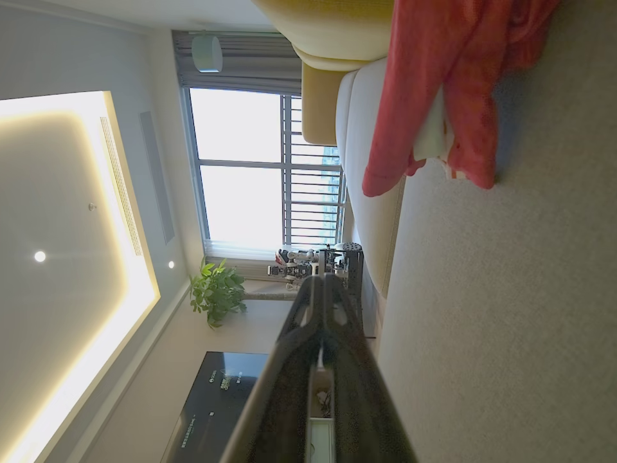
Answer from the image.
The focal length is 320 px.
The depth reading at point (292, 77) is 3.20 m.
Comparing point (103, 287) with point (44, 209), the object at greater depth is point (103, 287).
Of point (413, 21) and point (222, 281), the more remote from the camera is point (222, 281).
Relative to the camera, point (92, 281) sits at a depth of 2.26 m.
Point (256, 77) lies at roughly 3.23 m from the camera.
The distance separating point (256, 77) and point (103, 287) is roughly 2.38 m.
